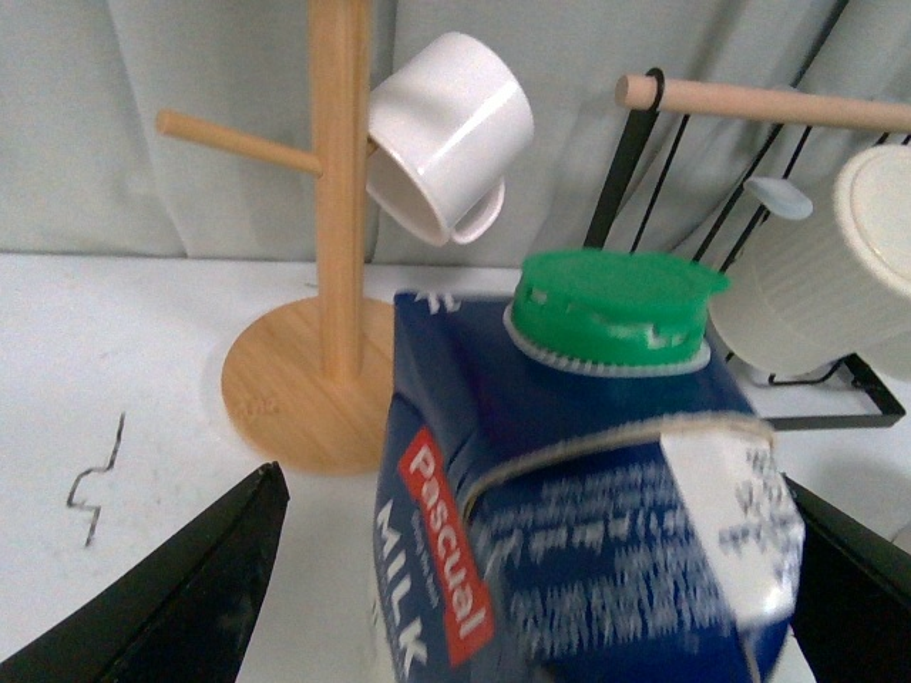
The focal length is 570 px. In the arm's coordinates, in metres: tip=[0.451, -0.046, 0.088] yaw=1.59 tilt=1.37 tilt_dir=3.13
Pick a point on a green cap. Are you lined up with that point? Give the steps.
Green cap: at (587, 305)
Going straight down, the gripper lands at: (505, 469)
Error right in the picture ~ 0.003 m
Error up in the picture ~ 0.001 m
Picture right, in the arm's axes = (cos(yaw), sin(yaw)) = (cos(1.59), sin(1.59)) = (-0.019, 1.000)
Picture up, in the arm's axes = (-sin(yaw), cos(yaw)) = (-1.000, -0.019)
Move = error right * picture right + error up * picture up = 0.003 * (-0.019, 1.000) + 0.001 * (-1.000, -0.019) = (-0.001, 0.003) m
Target = tip + move = (0.451, -0.046) + (-0.001, 0.003) = (0.450, -0.043) m
Distance to move = sqrt((-0.001)**2 + 0.003**2) = 0.003 m
Lined up (within 0.02 m)? 0.003 < 0.02, so yes
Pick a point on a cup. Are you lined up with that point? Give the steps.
Cup: at (450, 117)
Going straight down, the gripper lands at: (505, 469)
Error right in the picture ~ -0.012 m
Error up in the picture ~ 0.171 m
Picture right, in the arm's axes = (cos(yaw), sin(yaw)) = (cos(1.59), sin(1.59)) = (-0.019, 1.000)
Picture up, in the arm's axes = (-sin(yaw), cos(yaw)) = (-1.000, -0.019)
Move = error right * picture right + error up * picture up = -0.012 * (-0.019, 1.000) + 0.171 * (-1.000, -0.019) = (-0.171, -0.015) m
Target = tip + move = (0.451, -0.046) + (-0.171, -0.015) = (0.280, -0.061) m
Distance to move = sqrt((-0.171)**2 + (-0.015)**2) = 0.172 m
Lined up (within 0.02 m)? 0.172 >= 0.02, so no
